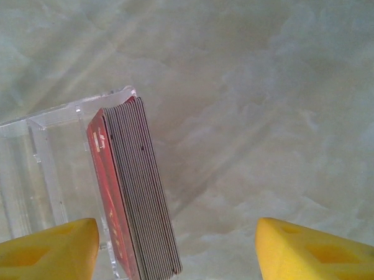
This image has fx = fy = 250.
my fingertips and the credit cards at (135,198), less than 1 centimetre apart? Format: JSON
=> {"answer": false}
